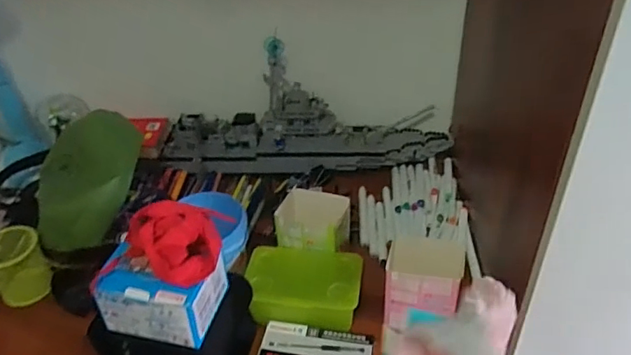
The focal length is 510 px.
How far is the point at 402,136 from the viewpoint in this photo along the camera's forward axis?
1022 millimetres

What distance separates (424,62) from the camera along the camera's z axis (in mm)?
1005

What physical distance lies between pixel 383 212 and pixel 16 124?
2.537ft

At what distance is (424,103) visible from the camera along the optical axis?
1032mm

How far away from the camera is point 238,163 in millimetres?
1038

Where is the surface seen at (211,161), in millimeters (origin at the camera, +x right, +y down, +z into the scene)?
(-207, -33, 1023)

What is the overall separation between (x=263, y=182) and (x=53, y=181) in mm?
385

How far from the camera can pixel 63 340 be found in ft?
2.830

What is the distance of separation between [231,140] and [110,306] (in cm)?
47.6

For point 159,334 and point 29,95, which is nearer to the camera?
point 159,334

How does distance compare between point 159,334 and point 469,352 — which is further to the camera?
point 159,334

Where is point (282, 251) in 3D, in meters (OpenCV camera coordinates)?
(-0.051, 0.115, 0.792)

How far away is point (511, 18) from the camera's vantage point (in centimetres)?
66.5

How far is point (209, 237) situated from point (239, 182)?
15.99 inches

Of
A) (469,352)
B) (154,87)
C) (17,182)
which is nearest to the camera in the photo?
(469,352)

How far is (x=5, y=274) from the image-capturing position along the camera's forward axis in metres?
0.879

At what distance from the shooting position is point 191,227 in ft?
2.045

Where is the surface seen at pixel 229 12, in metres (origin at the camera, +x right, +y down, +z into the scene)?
(-0.213, -0.406, 1.268)

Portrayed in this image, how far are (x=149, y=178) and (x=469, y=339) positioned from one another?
87.2cm

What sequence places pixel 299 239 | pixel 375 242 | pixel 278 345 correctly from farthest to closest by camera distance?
1. pixel 375 242
2. pixel 299 239
3. pixel 278 345

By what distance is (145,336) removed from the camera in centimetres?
66.0

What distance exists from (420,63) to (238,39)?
19.57 inches

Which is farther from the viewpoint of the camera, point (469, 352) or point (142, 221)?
point (142, 221)
